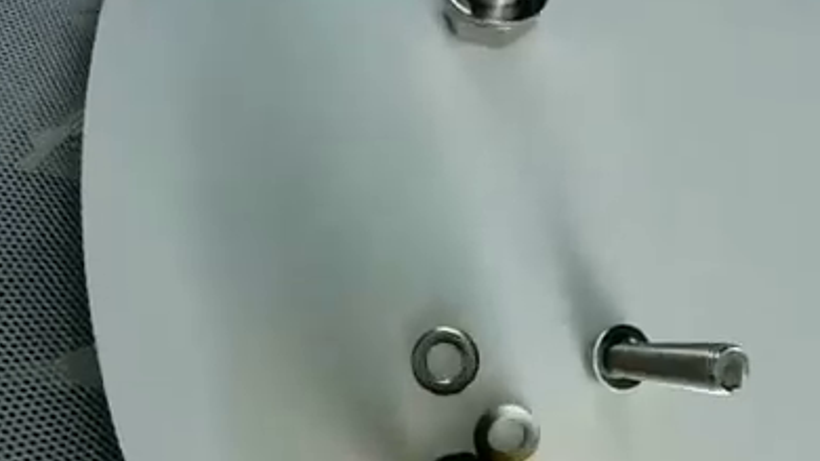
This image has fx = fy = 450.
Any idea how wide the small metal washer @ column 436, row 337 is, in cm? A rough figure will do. About 2 cm across.
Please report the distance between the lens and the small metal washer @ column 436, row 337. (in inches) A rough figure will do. The small metal washer @ column 436, row 337 sits about 5 in away.
